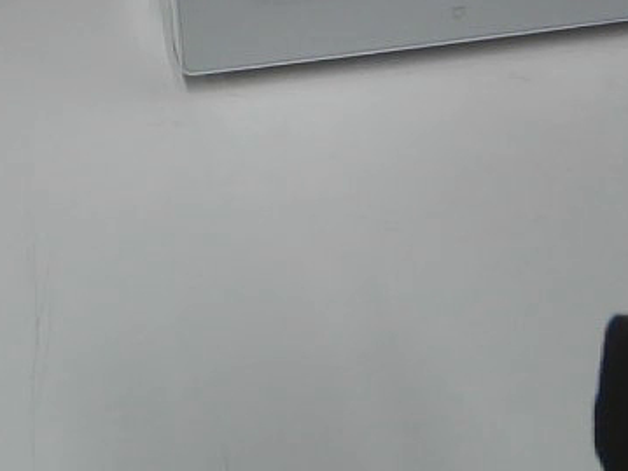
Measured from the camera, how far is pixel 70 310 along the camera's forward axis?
432 millimetres

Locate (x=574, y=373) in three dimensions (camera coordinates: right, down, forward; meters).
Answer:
(0.121, 0.064, 0.421)

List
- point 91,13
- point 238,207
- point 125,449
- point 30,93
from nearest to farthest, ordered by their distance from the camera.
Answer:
1. point 125,449
2. point 238,207
3. point 30,93
4. point 91,13

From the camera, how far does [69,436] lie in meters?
0.39

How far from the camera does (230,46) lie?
19.83 inches

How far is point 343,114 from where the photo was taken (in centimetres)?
52.7

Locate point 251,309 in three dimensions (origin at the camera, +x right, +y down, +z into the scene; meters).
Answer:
(-0.032, 0.037, 0.437)

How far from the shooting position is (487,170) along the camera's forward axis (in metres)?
0.50

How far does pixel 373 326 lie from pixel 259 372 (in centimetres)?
6.1

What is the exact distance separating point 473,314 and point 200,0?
0.23m

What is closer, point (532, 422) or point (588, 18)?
point (532, 422)

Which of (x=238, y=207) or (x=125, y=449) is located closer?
(x=125, y=449)

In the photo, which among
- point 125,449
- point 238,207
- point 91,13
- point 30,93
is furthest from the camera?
point 91,13

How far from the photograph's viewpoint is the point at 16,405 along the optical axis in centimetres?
39.9

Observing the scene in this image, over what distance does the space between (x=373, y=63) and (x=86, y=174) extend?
19.7cm

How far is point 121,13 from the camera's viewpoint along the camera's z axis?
58.7cm

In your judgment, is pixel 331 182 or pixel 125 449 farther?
pixel 331 182

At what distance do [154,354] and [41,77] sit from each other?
22.4 cm

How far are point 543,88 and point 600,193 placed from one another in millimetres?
88

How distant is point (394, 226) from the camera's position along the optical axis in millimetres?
473

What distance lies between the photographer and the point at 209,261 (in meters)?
0.46

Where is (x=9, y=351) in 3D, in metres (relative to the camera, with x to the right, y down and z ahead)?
(-0.148, 0.056, 0.417)

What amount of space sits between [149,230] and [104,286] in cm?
4.2
